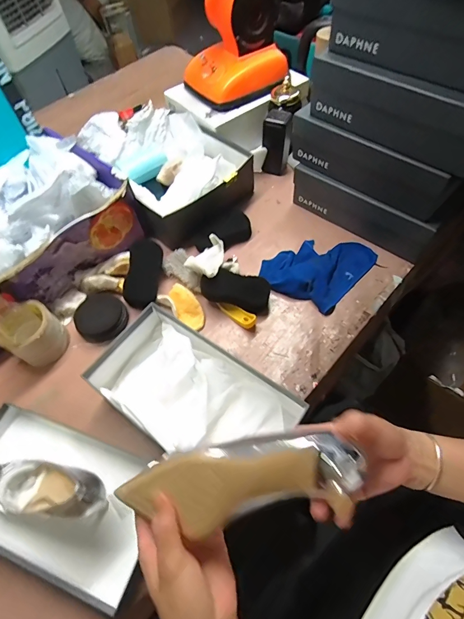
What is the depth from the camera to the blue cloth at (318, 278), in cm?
67.0
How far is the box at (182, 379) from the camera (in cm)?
52.4
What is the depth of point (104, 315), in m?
0.633
